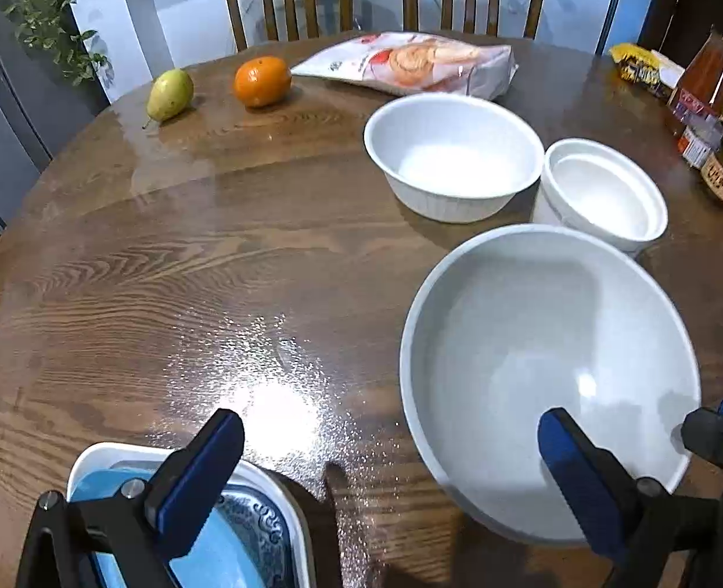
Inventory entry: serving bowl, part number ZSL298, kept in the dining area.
1. Would you say the round wooden table near (175, 257) or the large round white ceramic bowl near (549, 377) is farther from the camera? Format: JSON
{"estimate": "round wooden table"}
2. Camera-to-spot at pixel (294, 480) range (centimetres)? Format: JSON
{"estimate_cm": 15.6}
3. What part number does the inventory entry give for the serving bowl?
ZSL298
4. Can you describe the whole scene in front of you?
A brown wooden table holds three empty white or pale grey bowls, a green pear, an orange fruit and a few packages and bottles. A tray with something blue in it is at the near left, and chair backs and a leafy plant are visible beyond the table. Two dark gripper arms with blue pads reach in from the near edge.
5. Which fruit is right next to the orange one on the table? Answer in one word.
Pear
